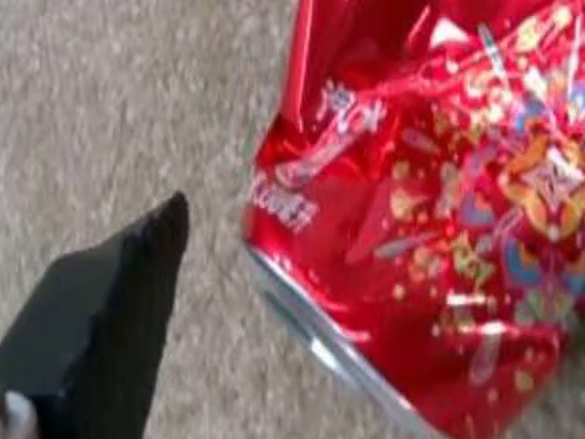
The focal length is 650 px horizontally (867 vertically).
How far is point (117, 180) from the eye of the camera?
8.40 inches

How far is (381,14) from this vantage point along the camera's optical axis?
0.12 meters

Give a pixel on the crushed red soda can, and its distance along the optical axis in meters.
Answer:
[519,95], 0.105 meters

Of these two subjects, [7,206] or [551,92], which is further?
[7,206]

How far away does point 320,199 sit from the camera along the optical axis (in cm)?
11.2

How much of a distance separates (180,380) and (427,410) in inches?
4.09

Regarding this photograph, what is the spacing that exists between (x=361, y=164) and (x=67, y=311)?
5.0 centimetres

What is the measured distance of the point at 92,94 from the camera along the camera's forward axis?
0.730 ft

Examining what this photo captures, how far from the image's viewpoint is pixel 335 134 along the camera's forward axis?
116 millimetres

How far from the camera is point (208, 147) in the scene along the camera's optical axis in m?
0.19

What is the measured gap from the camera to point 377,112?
0.11 metres

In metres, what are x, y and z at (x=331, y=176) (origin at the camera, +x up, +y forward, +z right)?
(0.006, 0.113, 0.007)

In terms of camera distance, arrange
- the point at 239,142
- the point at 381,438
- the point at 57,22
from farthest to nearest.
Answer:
the point at 57,22, the point at 239,142, the point at 381,438

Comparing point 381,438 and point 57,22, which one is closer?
point 381,438

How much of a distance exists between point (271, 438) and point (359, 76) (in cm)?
8.6

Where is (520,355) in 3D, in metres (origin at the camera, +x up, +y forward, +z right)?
(-0.016, 0.103, 0.037)

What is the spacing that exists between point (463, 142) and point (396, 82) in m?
0.01

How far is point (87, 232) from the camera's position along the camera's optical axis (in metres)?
0.22
